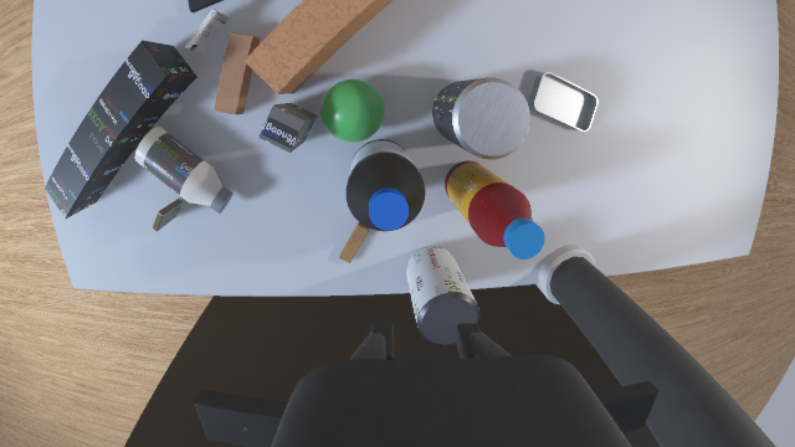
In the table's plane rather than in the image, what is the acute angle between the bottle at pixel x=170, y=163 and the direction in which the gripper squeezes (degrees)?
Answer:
38
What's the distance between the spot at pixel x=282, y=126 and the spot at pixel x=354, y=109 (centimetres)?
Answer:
6.9
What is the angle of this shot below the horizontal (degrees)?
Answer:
69
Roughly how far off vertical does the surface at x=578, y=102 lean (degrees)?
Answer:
90
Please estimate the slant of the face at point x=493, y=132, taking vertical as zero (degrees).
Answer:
90
